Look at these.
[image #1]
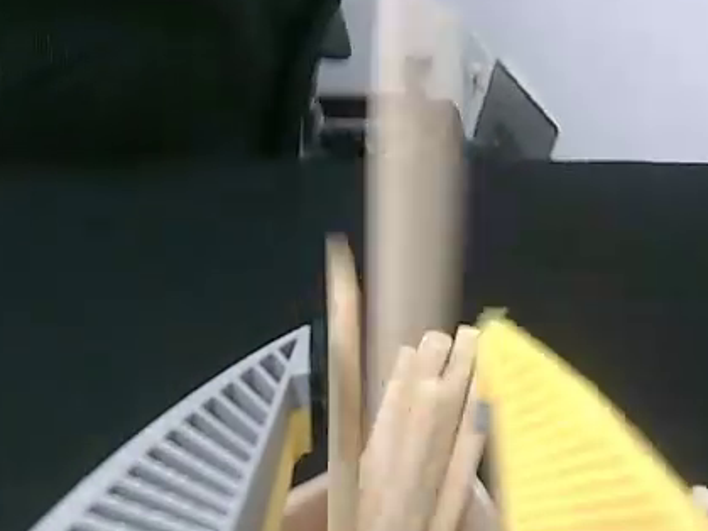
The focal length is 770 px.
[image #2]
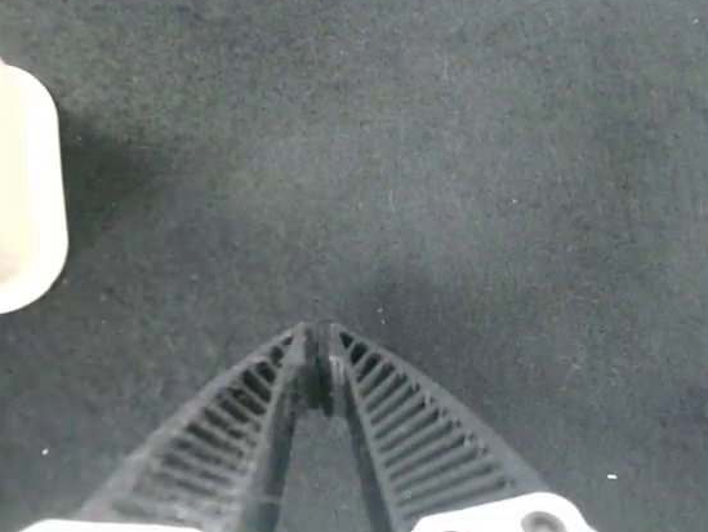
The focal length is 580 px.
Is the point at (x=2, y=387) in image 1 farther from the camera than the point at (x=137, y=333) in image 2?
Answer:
yes
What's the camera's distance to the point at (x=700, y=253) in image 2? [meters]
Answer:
roughly 0.182 m
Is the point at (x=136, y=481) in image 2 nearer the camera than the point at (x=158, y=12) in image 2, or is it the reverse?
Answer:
the point at (x=136, y=481) in image 2
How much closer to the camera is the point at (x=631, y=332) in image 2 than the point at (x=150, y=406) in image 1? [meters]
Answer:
0.184 m
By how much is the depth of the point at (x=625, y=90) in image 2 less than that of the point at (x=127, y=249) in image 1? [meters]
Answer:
0.246 m
